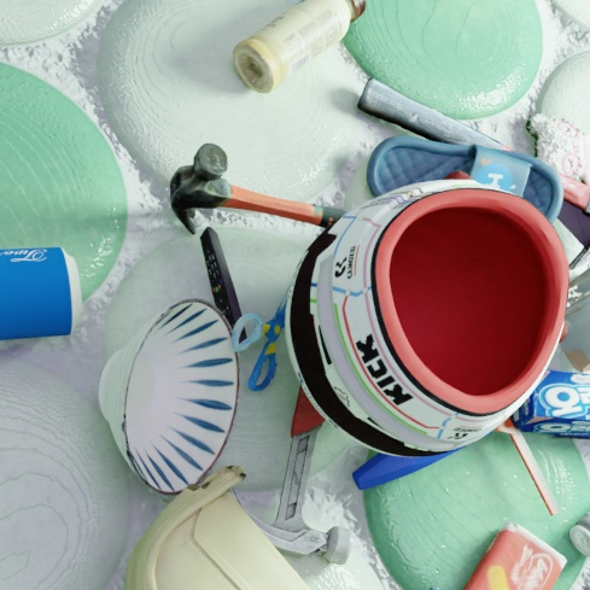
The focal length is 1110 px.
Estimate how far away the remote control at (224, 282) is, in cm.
107.7
